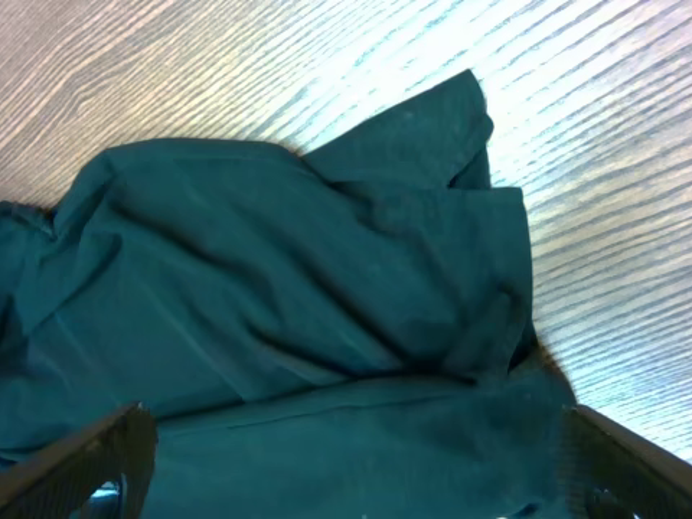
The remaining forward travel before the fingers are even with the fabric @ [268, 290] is 19.8 cm.
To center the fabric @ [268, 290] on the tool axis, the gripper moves 5.7 cm left and 7.6 cm down.
